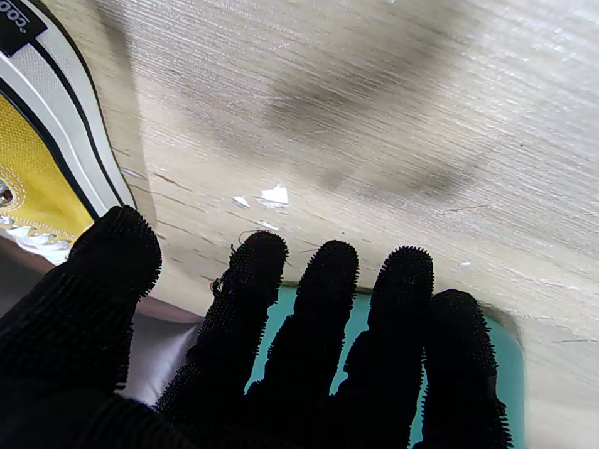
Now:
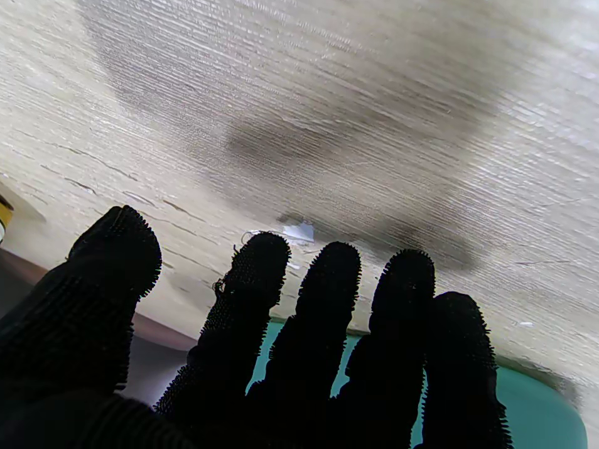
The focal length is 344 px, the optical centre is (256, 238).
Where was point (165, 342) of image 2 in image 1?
[160, 315]
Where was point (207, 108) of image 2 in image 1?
[190, 89]
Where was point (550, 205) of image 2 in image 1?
[464, 159]
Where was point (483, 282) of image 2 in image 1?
[426, 229]
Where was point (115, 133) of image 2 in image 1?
[109, 113]
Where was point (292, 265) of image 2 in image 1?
[272, 227]
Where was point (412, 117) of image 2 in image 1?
[352, 93]
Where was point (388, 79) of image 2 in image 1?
[331, 63]
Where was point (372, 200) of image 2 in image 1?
[331, 162]
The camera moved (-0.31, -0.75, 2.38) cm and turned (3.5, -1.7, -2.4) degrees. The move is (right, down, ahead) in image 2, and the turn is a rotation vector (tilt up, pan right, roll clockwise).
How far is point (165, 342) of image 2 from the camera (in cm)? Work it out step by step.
Same point in image 1: (160, 315)
Lens distortion: small
Without the rotation = (160, 315) rotated by (-3.5, 1.7, 2.4) degrees = (166, 333)
Disparity in y = 333 - 342 = -9 px, too small to triangulate
Depth by eye ≈ 52.2 cm
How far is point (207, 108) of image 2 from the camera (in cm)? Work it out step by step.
Same point in image 1: (190, 89)
Lens distortion: small
Without the rotation = (190, 89) rotated by (-3.5, 1.7, 2.4) degrees = (208, 112)
Disparity in y = 112 - 108 = 4 px, too small to triangulate
Depth by eye ≈ 10.8 cm
